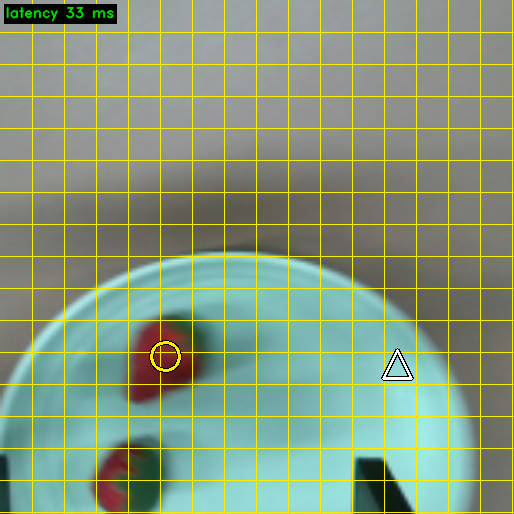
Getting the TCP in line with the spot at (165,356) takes 12mm to the left and 13mm up.
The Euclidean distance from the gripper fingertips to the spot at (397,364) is 118mm.
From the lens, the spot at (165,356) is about 233mm away.
